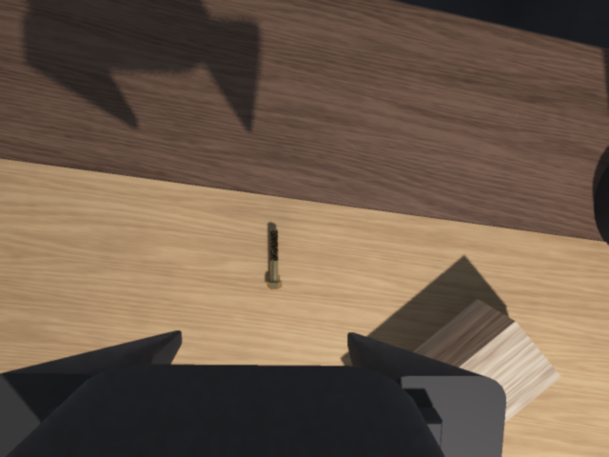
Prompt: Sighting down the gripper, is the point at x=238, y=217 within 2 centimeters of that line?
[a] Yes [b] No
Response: b

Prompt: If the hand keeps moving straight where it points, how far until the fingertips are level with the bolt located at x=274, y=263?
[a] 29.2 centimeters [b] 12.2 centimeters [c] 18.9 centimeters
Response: b

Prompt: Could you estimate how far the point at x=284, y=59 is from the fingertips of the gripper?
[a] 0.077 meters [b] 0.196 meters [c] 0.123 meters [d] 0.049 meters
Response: b

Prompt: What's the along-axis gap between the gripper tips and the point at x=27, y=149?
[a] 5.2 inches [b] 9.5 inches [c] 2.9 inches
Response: a

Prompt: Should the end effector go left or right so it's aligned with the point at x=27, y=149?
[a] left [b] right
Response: a

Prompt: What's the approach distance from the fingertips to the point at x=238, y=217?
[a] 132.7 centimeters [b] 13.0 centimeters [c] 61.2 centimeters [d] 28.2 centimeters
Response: b

